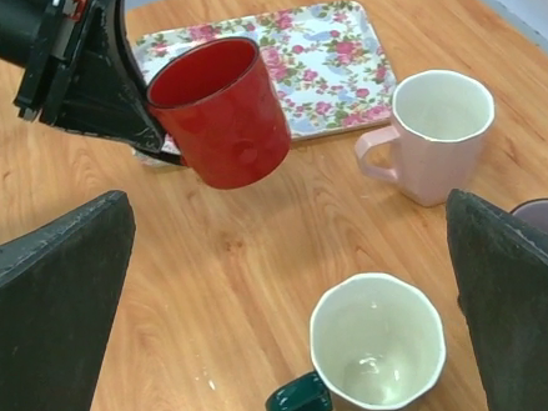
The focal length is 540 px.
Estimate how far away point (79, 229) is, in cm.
11.5
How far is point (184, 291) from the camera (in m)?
0.474
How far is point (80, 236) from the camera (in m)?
0.115
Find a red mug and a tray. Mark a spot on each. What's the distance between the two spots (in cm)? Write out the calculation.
Red mug: at (214, 108), depth ≈ 35.4 cm
Tray: at (317, 39), depth ≈ 67.3 cm
Gap in the image plane ≈ 13.6 cm
Depth gap = 67.3 − 35.4 = 31.9 cm
Distance = √(gap in the image plane² + depth gap²) = √(13.6² + 31.9²) = 34.7 cm
